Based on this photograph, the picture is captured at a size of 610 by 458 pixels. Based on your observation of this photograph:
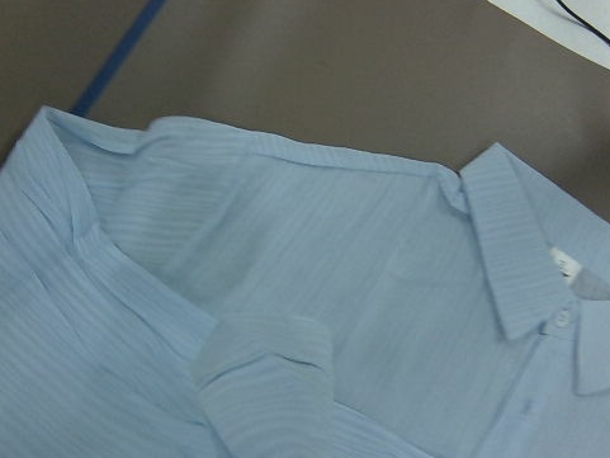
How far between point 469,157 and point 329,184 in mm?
108

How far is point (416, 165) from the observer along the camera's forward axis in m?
0.414

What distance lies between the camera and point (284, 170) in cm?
39.1

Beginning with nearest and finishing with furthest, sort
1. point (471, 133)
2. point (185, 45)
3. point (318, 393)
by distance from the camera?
point (318, 393)
point (185, 45)
point (471, 133)

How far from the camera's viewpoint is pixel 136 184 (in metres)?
0.366

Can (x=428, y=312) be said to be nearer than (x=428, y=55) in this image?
Yes

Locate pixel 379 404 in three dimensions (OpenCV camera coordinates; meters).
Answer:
(0.047, 0.110, 0.374)

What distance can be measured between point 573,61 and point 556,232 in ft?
0.456

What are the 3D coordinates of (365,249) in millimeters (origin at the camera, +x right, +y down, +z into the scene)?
(40, 13, 393)

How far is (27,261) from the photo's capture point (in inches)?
12.33

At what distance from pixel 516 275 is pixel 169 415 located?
24.9 cm

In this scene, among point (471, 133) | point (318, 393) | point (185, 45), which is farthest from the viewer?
point (471, 133)

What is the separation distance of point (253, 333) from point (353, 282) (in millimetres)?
118

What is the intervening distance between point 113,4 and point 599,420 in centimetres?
43.0

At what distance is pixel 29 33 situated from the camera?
371 mm

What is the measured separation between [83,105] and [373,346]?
241mm

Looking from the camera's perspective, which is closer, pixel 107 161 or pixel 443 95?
pixel 107 161

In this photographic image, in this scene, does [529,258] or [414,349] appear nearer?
[414,349]

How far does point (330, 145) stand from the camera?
404 mm

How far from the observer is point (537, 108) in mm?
449

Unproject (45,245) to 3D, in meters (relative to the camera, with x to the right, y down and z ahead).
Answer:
(-0.143, 0.009, 0.319)

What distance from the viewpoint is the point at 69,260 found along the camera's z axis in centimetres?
32.5

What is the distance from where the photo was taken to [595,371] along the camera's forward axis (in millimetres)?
413
